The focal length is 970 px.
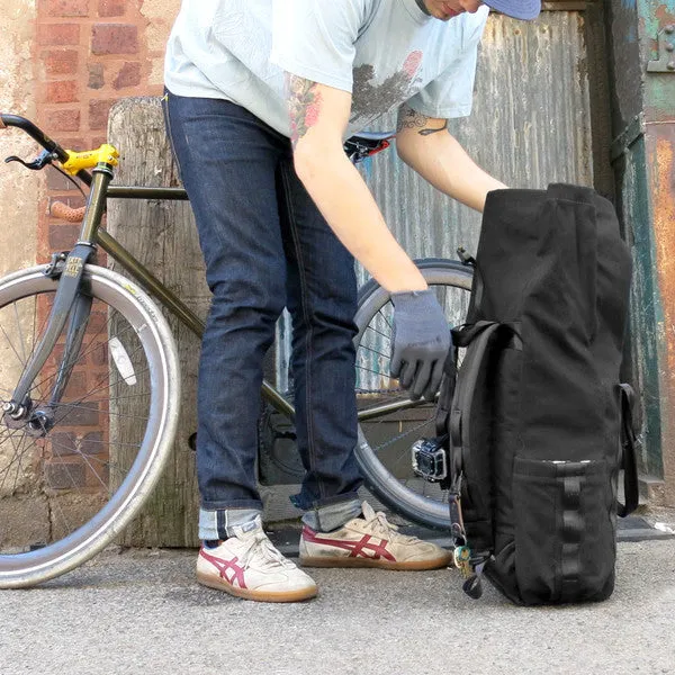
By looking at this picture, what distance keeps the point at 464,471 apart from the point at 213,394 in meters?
0.61

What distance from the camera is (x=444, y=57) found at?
2.34 meters

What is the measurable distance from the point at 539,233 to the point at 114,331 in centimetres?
126

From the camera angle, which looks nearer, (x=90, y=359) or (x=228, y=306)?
(x=228, y=306)

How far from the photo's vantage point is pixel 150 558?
269 centimetres

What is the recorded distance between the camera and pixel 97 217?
8.38 ft

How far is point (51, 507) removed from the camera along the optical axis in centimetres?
321

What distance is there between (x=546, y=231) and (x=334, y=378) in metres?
0.72

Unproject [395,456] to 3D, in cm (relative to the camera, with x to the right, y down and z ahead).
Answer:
(20, 41, 338)

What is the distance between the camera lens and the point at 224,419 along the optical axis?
223 cm

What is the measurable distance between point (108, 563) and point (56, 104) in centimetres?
157

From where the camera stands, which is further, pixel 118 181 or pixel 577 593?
pixel 118 181

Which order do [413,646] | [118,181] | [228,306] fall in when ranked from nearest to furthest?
[413,646] < [228,306] < [118,181]

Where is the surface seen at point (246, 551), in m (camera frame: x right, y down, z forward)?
(-0.20, 0.48, 2.19)

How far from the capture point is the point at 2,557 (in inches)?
92.5

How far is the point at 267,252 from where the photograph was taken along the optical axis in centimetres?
228

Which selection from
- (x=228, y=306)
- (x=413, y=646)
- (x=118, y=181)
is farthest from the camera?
(x=118, y=181)

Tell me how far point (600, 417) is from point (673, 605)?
0.43 m

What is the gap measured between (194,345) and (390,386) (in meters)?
1.05

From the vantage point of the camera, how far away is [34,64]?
10.8 ft

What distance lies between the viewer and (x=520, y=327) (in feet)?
6.55

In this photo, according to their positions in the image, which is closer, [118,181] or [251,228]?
[251,228]

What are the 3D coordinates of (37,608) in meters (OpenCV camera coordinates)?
(-0.66, 0.60, 2.14)
